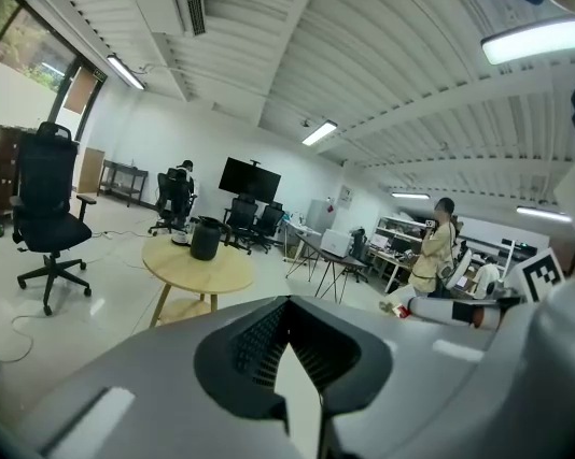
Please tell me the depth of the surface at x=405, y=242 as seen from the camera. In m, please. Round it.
4.1
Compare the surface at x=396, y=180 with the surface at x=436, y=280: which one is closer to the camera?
surface at x=436, y=280
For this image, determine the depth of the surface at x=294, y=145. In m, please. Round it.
3.9
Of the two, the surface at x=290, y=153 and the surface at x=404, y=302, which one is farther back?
surface at x=290, y=153
